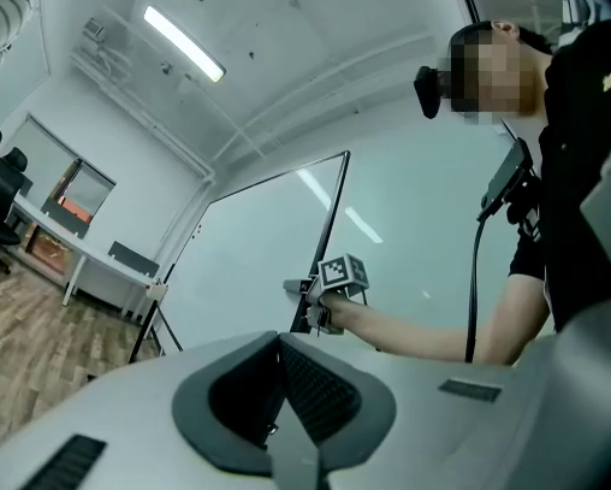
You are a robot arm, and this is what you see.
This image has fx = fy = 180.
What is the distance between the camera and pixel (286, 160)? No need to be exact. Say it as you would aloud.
Two hundred twenty-three centimetres
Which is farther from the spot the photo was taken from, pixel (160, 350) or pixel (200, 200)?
Pixel (200, 200)
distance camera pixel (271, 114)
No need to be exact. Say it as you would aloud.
Two hundred seventeen centimetres
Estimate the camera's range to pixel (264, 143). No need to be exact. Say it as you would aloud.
Two hundred sixty-eight centimetres
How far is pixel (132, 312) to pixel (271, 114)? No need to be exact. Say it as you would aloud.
Three hundred fifty-one centimetres
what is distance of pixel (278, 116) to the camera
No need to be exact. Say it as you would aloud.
Two hundred eighteen centimetres
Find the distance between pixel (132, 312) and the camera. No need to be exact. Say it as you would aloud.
One hundred eighty-eight centimetres
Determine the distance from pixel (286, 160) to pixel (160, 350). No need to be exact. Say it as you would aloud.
Two hundred eighty-four centimetres
